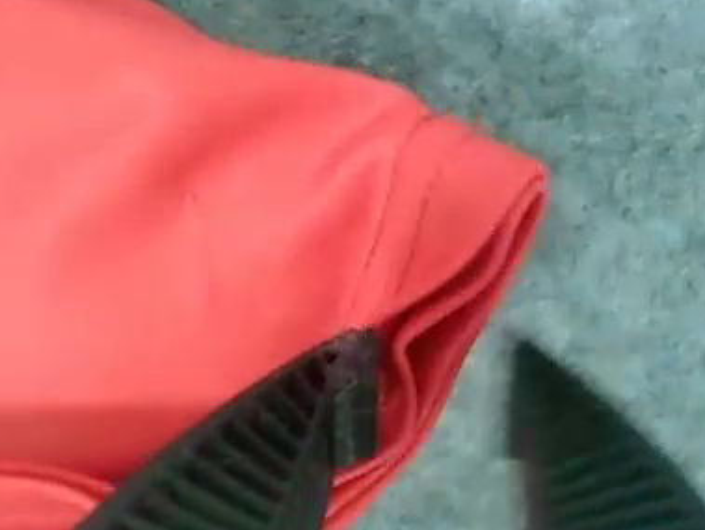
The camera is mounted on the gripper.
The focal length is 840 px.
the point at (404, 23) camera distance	15 cm
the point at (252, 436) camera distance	11 cm
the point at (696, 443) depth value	18 cm
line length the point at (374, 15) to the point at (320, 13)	1 cm
